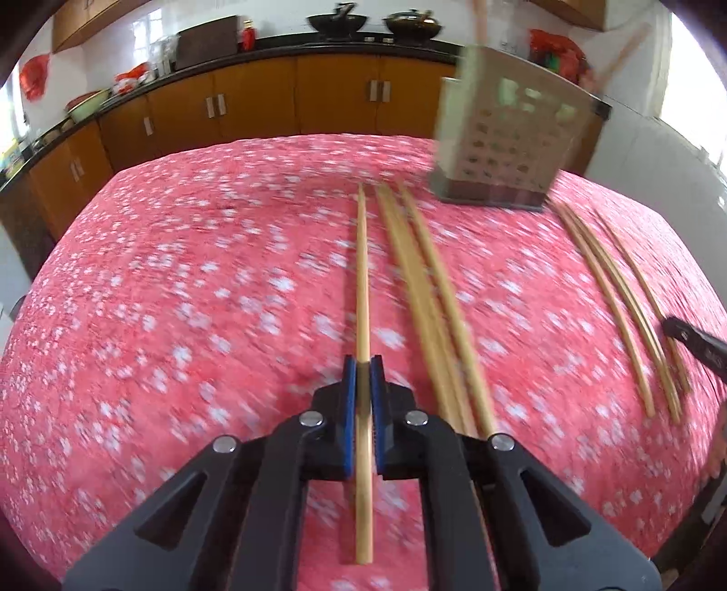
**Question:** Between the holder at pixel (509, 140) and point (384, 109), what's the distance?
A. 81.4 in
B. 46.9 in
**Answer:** B

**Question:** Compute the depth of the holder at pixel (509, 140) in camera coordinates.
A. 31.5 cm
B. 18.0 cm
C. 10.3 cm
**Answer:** B

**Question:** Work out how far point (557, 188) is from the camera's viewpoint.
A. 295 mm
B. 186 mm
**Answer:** A

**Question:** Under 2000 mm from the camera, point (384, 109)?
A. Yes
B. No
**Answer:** A

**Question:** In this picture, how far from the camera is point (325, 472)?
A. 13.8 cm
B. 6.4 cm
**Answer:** B

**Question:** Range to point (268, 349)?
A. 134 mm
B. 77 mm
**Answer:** A

